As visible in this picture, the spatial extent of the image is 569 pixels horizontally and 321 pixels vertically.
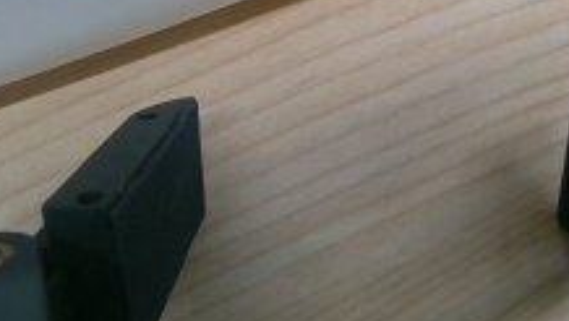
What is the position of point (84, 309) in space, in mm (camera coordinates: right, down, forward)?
(-24, 17, 71)

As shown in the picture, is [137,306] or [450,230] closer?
[137,306]

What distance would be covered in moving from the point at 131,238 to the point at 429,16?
0.278ft

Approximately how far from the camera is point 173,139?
8.3cm

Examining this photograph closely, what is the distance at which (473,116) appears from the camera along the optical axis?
4.47 inches

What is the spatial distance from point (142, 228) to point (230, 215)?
0.036 metres

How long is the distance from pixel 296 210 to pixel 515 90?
0.053m

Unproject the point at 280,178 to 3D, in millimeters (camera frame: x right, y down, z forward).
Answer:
(-1, 3, 111)

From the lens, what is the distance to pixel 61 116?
120mm

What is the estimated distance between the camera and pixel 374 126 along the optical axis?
4.50 inches

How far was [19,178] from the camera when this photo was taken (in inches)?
4.52

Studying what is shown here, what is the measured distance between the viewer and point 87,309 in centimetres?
7.1

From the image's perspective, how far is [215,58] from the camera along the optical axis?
0.123 m

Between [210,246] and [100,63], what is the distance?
0.048 m

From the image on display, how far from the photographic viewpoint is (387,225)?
0.348 feet

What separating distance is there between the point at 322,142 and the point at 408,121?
18mm

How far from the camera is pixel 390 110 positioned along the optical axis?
0.115 m

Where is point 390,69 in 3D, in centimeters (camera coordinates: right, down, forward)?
(2.3, -2.0, 11.9)

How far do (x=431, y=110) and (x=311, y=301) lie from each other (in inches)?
1.77

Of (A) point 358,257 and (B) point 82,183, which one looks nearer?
(B) point 82,183

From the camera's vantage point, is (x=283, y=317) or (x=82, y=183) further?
(x=283, y=317)
